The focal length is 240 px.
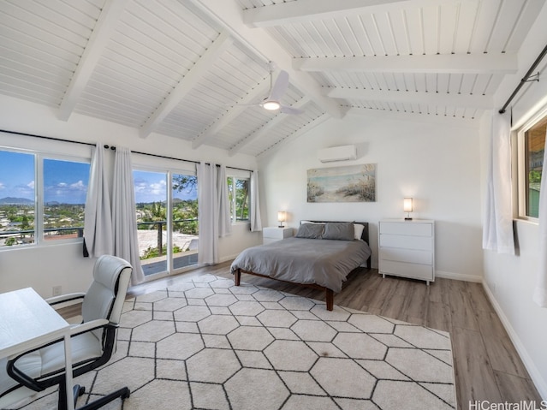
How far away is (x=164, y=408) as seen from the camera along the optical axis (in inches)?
62.6

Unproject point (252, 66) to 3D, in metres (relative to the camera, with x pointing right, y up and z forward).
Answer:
(-0.30, 1.97, 3.45)

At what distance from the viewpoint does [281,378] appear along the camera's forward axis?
1.86 m

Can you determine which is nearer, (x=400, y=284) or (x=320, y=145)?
(x=400, y=284)

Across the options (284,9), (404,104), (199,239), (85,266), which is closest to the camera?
(284,9)

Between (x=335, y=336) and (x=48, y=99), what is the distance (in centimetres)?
440

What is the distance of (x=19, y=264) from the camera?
9.56 feet

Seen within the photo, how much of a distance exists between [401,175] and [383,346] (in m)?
3.27

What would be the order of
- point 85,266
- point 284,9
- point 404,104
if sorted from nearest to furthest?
point 284,9 → point 85,266 → point 404,104

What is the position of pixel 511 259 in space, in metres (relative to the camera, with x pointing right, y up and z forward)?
(2.38, -0.55, 2.43)

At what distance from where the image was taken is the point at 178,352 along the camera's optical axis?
2190 mm

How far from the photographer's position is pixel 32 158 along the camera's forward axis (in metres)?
3.11

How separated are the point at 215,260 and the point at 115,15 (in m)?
4.17

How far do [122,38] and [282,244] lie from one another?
3.41m

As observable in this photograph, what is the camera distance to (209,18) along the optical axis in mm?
2509

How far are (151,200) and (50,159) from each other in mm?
1508

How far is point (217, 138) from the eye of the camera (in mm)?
5110

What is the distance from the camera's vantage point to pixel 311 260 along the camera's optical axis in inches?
125

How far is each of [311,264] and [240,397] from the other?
1.72 m

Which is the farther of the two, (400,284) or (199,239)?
(199,239)

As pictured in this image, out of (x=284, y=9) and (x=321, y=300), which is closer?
(x=284, y=9)

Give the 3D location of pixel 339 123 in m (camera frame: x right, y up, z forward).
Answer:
(1.41, 1.73, 5.19)

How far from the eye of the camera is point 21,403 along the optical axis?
167cm
